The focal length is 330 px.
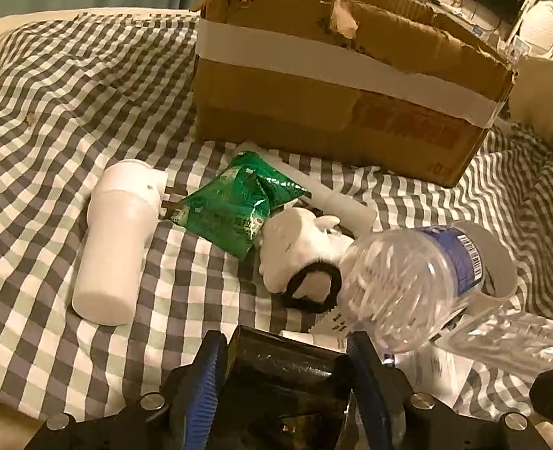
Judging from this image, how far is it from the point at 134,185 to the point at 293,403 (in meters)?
0.139

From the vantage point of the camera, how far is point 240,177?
0.209 meters

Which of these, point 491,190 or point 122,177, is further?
point 491,190

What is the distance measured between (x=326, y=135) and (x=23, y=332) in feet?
0.824

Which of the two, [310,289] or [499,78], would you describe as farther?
[499,78]

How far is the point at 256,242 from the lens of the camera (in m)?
0.202

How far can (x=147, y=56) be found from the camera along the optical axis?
350 mm

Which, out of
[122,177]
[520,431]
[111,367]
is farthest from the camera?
[122,177]

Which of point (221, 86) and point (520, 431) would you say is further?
point (221, 86)

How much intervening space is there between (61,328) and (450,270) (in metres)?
0.189

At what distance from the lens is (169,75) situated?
338mm

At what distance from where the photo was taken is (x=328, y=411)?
9.7 centimetres

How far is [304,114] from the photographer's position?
0.813 feet

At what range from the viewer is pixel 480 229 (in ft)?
0.827

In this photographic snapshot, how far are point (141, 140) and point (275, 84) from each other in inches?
4.62

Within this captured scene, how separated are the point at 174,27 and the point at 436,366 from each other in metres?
0.521

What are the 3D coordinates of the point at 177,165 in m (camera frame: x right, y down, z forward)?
(-0.076, -0.046, 0.242)

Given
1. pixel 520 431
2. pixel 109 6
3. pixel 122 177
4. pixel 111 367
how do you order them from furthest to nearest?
pixel 109 6, pixel 122 177, pixel 111 367, pixel 520 431

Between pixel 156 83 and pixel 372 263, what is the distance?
30.1 centimetres

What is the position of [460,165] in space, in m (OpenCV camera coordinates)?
(0.182, -0.063, 0.288)

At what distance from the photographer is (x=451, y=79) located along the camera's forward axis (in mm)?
213

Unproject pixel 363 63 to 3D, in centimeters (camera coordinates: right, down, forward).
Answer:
(6.0, -11.6, 20.8)

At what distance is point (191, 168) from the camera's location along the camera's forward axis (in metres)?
0.242
